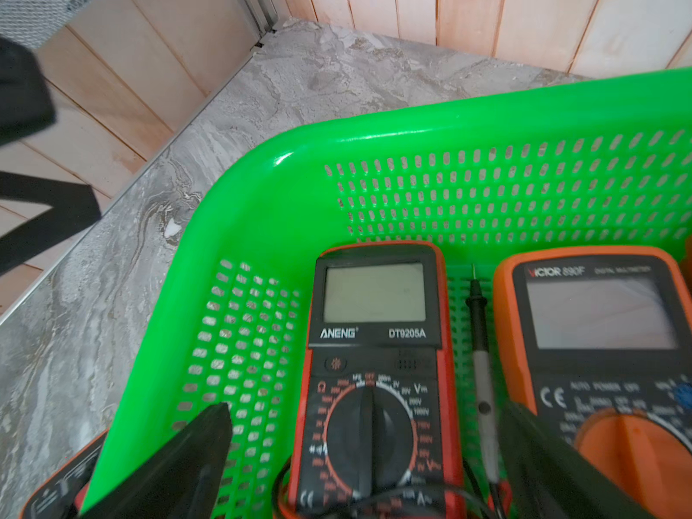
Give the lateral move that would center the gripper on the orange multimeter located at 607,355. Right 104mm
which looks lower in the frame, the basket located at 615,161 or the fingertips The fingertips
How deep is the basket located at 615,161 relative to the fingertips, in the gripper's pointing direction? 77mm
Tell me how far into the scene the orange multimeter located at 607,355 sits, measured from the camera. 127mm
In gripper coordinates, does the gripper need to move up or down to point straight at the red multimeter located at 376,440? Down
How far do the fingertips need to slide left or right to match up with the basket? Right 114mm
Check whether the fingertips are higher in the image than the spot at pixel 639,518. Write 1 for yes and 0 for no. 1
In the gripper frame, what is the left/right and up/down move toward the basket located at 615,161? Right 114mm, then up 65mm
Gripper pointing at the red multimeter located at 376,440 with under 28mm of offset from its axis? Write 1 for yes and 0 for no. 0
